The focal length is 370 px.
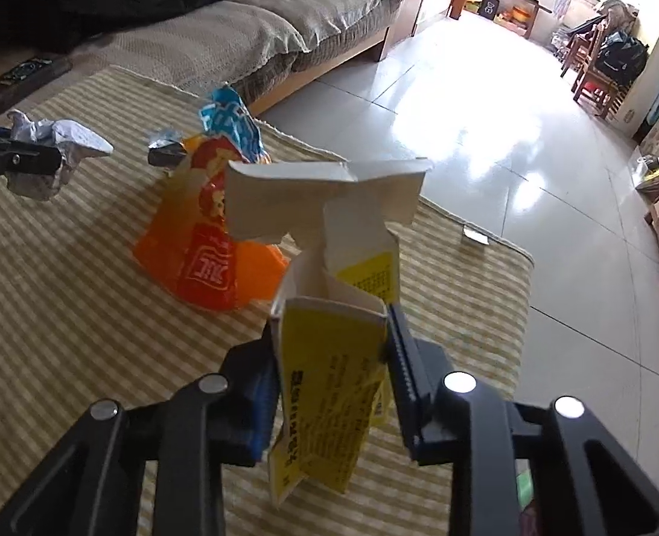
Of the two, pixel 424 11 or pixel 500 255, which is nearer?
pixel 500 255

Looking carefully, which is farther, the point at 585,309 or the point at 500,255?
the point at 585,309

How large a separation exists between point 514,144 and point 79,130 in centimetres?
158.0

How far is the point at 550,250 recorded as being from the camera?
1020 millimetres

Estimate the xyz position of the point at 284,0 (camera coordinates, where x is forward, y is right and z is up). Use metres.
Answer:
(0.847, -0.133, 0.747)

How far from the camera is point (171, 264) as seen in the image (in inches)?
8.51

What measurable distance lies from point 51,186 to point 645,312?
4.900ft

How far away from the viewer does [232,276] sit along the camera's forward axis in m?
0.214

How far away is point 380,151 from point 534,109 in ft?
4.117

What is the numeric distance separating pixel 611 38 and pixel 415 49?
60.83 inches

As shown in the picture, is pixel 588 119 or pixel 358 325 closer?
pixel 358 325

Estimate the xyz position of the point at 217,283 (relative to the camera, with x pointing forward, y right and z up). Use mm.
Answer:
(213, -66, -10)

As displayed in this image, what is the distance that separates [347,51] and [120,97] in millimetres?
976

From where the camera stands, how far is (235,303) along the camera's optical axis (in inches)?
8.57

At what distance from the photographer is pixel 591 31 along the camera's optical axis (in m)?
2.024

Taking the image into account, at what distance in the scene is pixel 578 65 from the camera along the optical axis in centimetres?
224.5

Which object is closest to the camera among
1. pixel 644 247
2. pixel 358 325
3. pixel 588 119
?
pixel 358 325

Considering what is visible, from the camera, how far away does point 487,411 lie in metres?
0.069

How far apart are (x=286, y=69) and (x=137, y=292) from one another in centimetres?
77.9

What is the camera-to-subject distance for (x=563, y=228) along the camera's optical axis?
1105mm

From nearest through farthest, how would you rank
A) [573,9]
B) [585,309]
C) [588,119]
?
1. [585,309]
2. [588,119]
3. [573,9]

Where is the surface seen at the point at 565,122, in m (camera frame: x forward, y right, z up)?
(1.738, 1.390, 0.809)

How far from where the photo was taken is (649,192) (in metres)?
1.418
